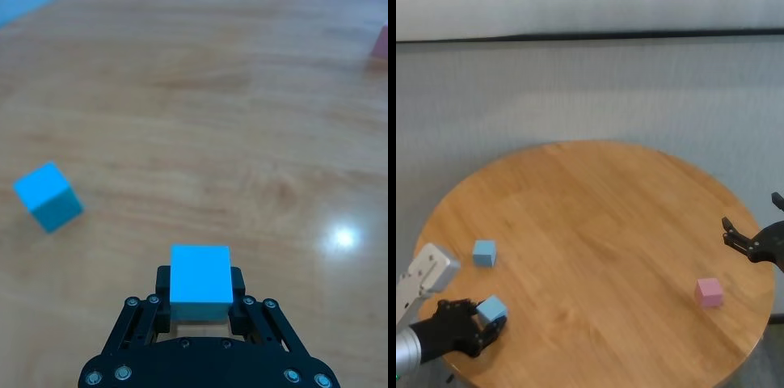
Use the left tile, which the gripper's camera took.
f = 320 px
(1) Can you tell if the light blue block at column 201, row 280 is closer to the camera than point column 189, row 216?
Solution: yes
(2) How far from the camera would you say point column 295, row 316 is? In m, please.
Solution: 0.182m
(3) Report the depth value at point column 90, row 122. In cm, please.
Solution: 29.1cm
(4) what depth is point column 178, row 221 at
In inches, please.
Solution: 8.8in
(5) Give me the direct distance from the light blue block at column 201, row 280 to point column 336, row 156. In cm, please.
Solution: 16.8cm
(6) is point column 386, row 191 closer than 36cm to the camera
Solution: yes
